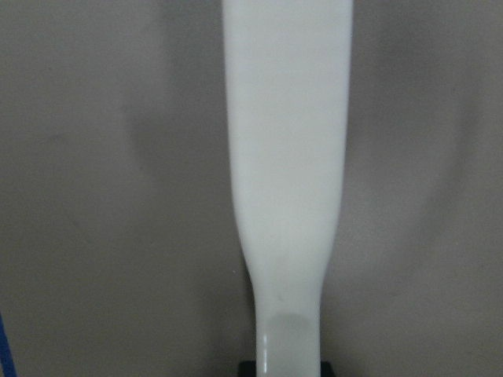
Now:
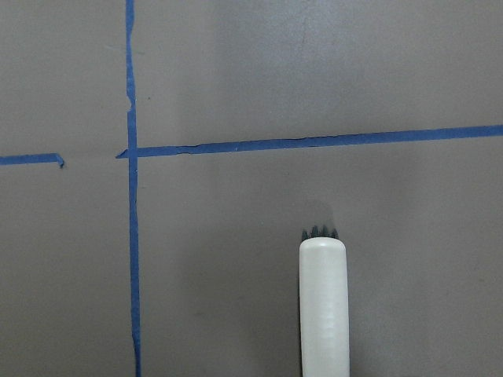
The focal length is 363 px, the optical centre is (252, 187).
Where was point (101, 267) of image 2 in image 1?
out of view
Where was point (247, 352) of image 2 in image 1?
[140, 192]
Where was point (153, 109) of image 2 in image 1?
out of view
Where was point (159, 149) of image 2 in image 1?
out of view
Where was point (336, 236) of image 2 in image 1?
out of view
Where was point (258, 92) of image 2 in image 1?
out of view
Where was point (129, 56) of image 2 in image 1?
out of view
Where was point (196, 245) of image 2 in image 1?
[32, 14]
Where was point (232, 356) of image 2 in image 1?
[116, 199]
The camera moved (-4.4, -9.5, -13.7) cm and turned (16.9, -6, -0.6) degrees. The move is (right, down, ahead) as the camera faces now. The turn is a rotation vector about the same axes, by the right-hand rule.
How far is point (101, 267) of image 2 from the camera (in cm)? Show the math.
Same point in image 1: out of view, so can't triangulate
Depth by eye ≈ 39.3 cm
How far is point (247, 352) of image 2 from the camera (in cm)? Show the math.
Same point in image 1: (140, 192)
Lens distortion: small
Without the rotation = (140, 192) rotated by (-16.9, 6, 0.6) degrees = (176, 300)
Disparity in x = 176 - 247 = -71 px
Pixels from centre = 176 - 252 = -76 px
Depth = (focal length · move right - pixels from centre · move ahead) / disparity = (363 · (-4.4) - (-76) · (-13.7)) / (-71) = (-1597.2 - 1041.2) / (-71) = -2638.4 / (-71) = 37.2 cm
